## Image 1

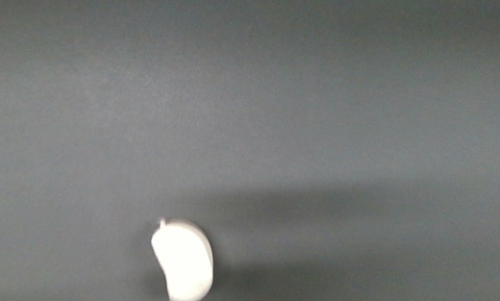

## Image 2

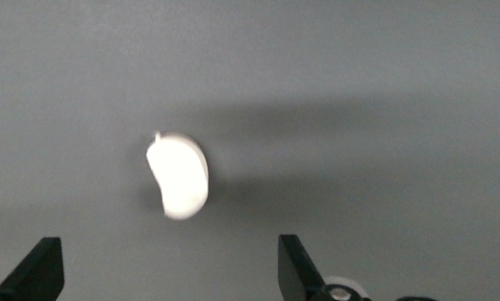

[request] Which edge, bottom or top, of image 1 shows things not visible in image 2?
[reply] Top.
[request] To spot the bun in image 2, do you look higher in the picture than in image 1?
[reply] Yes.
